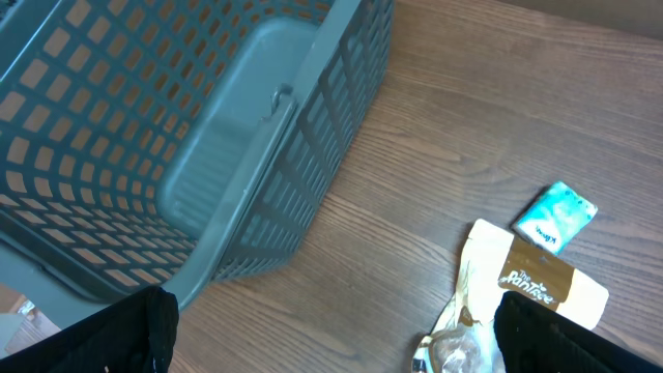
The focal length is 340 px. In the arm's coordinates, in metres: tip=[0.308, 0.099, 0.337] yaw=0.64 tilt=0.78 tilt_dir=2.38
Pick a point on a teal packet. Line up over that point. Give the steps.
Teal packet: at (560, 212)
Going straight down, the gripper lands at: (377, 297)
Offset right in the image: about 0.210 m
Offset up in the image: about 0.092 m
Image right, in the arm's axes = (cos(yaw), sin(yaw)) = (cos(0.64), sin(0.64)) = (0.802, 0.597)
Image up, in the arm's axes = (-sin(yaw), cos(yaw)) = (-0.597, 0.802)
Move = offset right * image right + offset up * image up = 0.210 * (0.802, 0.597) + 0.092 * (-0.597, 0.802) = (0.113, 0.199) m
New position = tip + move = (0.308, 0.099) + (0.113, 0.199) = (0.421, 0.298) m
Distance to move = sqrt(0.113^2 + 0.199^2) = 0.229 m
Lined up before the move (within 0.02 m)? 0.229 >= 0.02, so no
